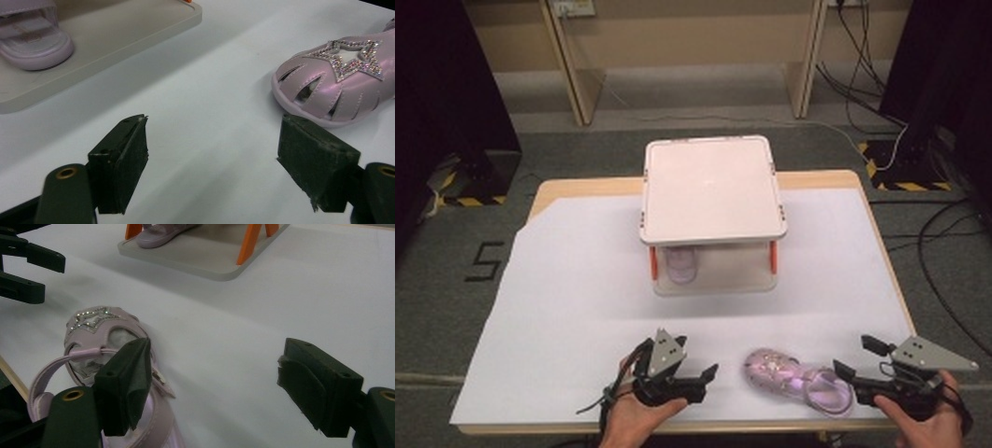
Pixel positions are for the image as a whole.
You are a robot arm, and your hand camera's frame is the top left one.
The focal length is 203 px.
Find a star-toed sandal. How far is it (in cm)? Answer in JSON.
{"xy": [336, 79], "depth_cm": 13.3}
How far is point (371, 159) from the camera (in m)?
0.145
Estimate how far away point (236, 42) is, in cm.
23.3
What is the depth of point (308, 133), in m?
0.069
